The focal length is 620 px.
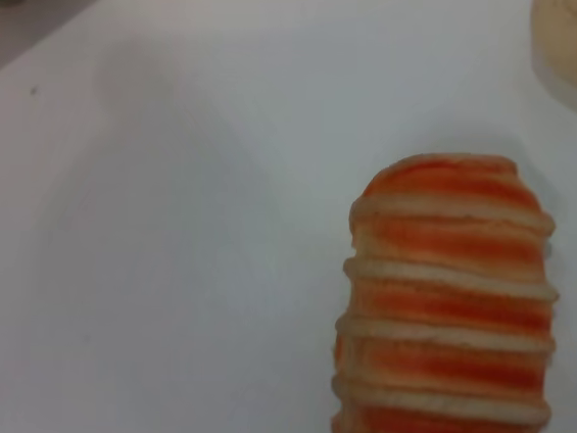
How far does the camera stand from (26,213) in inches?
9.44

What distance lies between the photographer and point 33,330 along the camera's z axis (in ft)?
0.747

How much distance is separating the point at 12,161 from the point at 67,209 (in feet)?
0.105

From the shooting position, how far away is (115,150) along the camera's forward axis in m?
0.241

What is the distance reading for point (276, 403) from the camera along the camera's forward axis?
0.681 feet

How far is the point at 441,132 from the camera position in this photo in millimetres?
222

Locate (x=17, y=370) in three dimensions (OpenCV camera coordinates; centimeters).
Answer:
(-9.6, 5.5, 22.5)

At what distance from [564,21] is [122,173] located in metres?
0.162

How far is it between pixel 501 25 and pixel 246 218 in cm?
11.8

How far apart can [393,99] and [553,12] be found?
0.059m

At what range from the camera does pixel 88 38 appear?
255 millimetres

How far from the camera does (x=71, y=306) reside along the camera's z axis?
22.7cm

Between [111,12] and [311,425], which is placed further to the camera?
[111,12]

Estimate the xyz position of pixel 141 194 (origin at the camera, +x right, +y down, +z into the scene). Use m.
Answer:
(-0.055, -0.008, 0.234)

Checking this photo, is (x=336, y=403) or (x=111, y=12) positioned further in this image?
(x=111, y=12)

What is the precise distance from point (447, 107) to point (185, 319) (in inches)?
4.76

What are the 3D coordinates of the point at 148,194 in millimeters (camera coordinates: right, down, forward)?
(-53, -8, 234)

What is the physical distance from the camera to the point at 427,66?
22.9 cm

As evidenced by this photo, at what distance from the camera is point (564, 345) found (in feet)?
0.650

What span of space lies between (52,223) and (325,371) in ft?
0.382
